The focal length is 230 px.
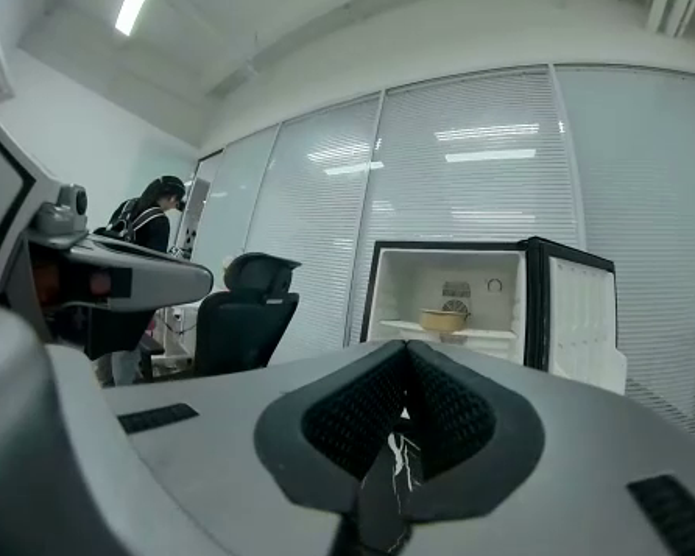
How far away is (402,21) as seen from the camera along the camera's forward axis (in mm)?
1208

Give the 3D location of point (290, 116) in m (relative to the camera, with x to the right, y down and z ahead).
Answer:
(-0.574, -1.397, 1.815)

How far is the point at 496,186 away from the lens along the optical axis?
2.841 ft

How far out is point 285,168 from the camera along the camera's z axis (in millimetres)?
1758

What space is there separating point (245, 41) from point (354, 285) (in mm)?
2985

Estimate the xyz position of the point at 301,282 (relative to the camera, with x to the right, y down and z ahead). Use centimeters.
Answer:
(-28.9, 3.2, 152.8)

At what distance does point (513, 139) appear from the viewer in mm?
805

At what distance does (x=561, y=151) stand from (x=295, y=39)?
2.858 meters

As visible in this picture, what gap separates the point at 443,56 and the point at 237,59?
2.642m

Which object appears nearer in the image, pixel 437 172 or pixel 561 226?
pixel 561 226

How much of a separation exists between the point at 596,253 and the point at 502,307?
534 millimetres

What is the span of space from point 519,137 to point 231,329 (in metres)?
1.470

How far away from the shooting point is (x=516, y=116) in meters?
0.785

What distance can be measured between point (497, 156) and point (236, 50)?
3195 mm

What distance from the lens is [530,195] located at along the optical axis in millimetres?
774

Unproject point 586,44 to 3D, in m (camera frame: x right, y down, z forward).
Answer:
(1.280, -1.274, 0.454)

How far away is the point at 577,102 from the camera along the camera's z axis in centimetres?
57.9

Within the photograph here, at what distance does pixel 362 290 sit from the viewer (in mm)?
1267

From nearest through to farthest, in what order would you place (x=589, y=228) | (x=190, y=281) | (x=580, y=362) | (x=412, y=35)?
1. (x=190, y=281)
2. (x=580, y=362)
3. (x=589, y=228)
4. (x=412, y=35)

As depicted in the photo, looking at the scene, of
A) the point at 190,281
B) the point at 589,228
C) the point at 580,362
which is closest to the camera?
the point at 190,281

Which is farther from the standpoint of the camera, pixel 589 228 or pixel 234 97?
pixel 234 97

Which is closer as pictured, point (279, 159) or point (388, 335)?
point (388, 335)

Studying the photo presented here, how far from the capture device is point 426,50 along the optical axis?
1.081 metres
